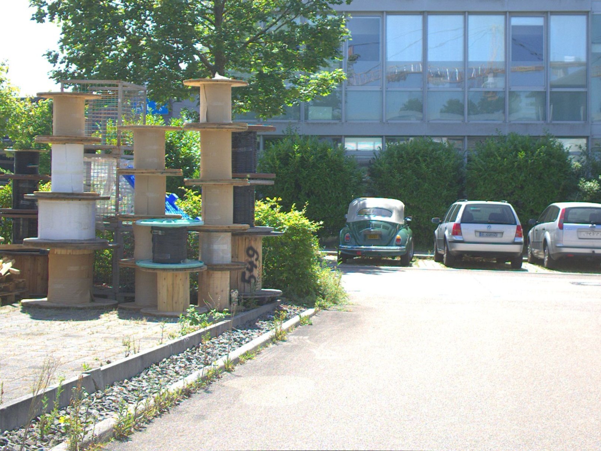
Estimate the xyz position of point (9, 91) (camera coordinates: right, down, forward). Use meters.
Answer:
(-8.29, -3.79, 36.82)

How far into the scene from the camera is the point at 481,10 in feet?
123

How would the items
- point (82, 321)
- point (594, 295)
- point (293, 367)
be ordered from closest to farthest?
1. point (293, 367)
2. point (82, 321)
3. point (594, 295)

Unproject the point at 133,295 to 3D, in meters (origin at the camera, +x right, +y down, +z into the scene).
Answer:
(-2.16, 0.89, 16.60)

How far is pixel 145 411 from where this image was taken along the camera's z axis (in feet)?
28.0

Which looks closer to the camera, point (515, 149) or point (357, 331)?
point (357, 331)

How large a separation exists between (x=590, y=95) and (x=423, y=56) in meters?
5.01

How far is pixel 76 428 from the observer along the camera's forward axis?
26.2 ft

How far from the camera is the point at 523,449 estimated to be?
8.13 metres

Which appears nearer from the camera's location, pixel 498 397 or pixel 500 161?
pixel 498 397

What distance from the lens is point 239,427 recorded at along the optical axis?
886 cm

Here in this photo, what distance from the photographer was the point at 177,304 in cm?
1515

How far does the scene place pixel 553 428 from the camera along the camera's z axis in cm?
880

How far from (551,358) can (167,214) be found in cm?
538

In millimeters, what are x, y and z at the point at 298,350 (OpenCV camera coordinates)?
(-17, 1286, 13326)

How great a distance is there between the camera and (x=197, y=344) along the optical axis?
39.9ft

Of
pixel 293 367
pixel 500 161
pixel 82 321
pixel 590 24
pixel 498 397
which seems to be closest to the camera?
pixel 498 397

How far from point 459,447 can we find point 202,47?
65.3 feet

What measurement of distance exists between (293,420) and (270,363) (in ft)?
10.4

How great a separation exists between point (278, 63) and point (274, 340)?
19.3 metres

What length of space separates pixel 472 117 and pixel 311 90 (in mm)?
8084

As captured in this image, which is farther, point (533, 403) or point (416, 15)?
point (416, 15)

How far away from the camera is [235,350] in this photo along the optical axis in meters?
12.6
